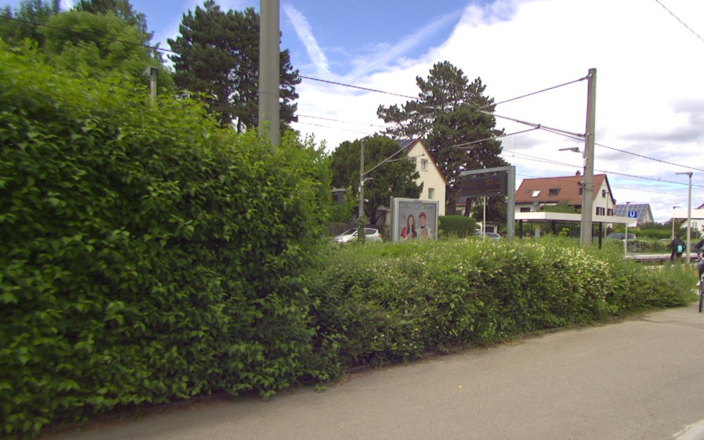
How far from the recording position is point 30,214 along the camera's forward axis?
3421 mm

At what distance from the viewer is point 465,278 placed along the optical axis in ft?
20.6

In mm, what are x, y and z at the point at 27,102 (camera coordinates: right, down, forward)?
(-2168, -753, 3421)

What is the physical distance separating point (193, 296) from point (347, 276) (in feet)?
7.41

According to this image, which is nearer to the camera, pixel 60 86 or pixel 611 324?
pixel 60 86

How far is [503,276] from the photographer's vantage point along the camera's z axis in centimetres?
681

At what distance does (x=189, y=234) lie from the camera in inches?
158

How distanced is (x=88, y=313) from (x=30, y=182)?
3.22 feet

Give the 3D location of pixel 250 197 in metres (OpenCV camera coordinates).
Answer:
(-0.89, -0.19, 4.34)

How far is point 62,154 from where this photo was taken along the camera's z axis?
3474mm

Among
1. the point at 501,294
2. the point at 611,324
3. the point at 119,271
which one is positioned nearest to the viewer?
the point at 119,271

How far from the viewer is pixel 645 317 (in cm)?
879

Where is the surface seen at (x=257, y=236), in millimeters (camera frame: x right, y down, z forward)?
(-859, 150, 4485)

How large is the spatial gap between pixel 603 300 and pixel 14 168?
8795mm

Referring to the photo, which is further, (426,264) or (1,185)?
(426,264)

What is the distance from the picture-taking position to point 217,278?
169 inches

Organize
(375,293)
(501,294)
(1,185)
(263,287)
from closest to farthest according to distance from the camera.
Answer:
(1,185), (263,287), (375,293), (501,294)

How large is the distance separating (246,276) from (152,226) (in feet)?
3.25

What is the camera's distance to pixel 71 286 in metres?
3.60

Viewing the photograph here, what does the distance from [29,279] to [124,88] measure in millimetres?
1488

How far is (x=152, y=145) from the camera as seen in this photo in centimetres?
385

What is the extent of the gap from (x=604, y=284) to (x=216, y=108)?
296 inches

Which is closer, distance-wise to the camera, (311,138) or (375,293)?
(375,293)
